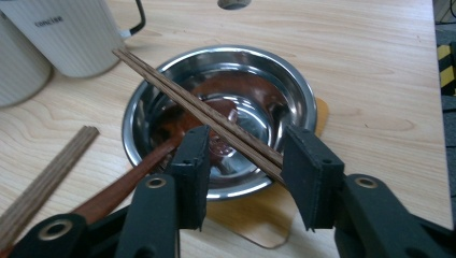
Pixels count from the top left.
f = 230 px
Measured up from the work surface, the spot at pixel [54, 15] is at 8 cm.
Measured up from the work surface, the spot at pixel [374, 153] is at 0 cm.
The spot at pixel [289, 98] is 4 cm above the work surface.
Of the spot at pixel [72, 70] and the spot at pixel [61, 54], the spot at pixel [61, 54] is higher.
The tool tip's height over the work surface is 8 cm.
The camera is 18 cm above the work surface.
